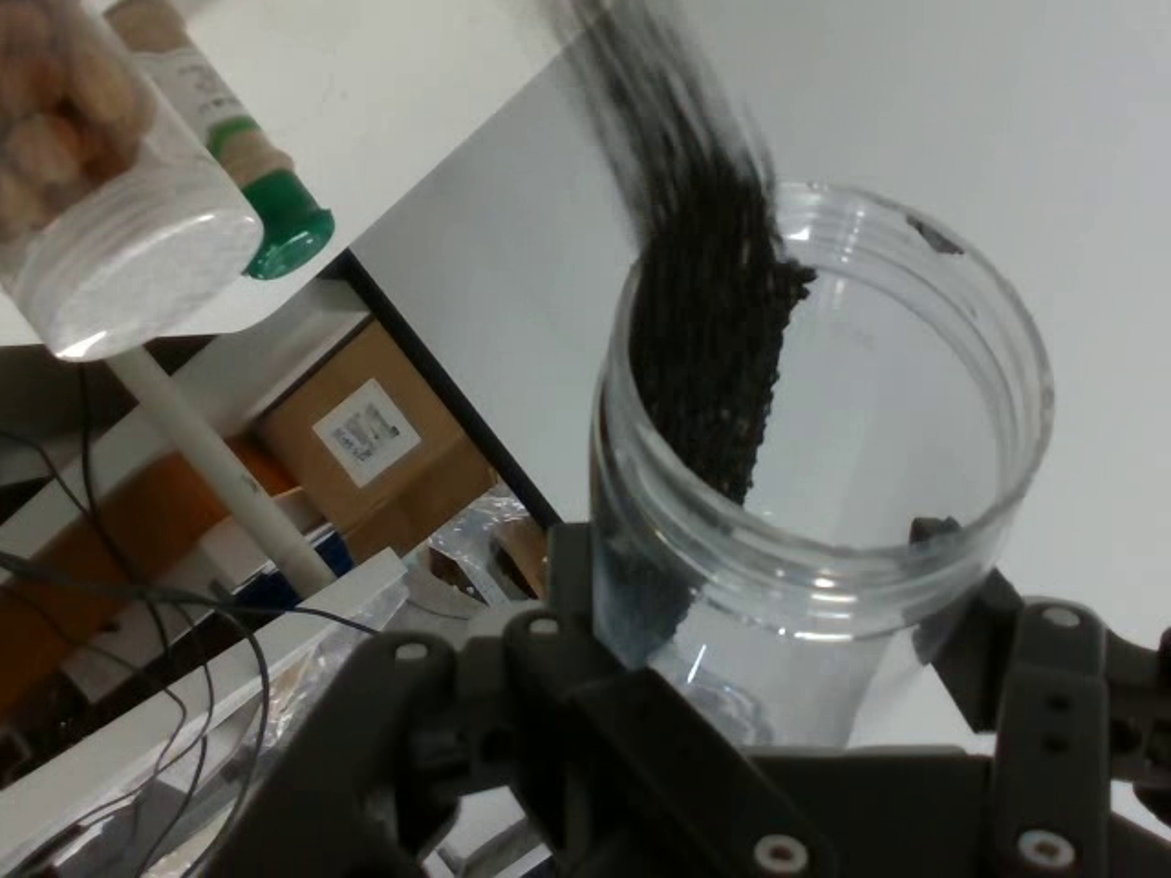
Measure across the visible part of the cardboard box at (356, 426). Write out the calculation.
True size ~ 23.3 cm
Endpoints: (314, 373), (435, 527)
Apparent size = sqrt((435 - 314)**2 + (527 - 373)**2) = 196 px
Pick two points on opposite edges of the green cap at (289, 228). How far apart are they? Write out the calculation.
True size ~ 3.6 cm
Endpoints: (285, 170), (292, 270)
Apparent size = sqrt((292 - 285)**2 + (270 - 170)**2) = 100 px
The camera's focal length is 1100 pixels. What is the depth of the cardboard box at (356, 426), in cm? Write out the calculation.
Depth = focal length * true size / apparent size = 1100 * 23.3 / 196 = 130.8 cm
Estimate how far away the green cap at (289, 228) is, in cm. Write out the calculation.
Depth = focal length * true size / apparent size = 1100 * 3.6 / 100 = 39.6 cm
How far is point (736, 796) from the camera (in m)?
0.10
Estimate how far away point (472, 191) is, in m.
1.07
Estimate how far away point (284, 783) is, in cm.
11.0
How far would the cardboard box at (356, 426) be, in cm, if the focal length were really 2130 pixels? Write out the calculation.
Depth = focal length * true size / apparent size = 2130 * 23.3 / 196 = 253.2 cm
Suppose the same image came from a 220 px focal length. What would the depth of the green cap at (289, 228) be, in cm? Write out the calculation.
Depth = focal length * true size / apparent size = 220 * 3.6 / 100 = 7.9 cm
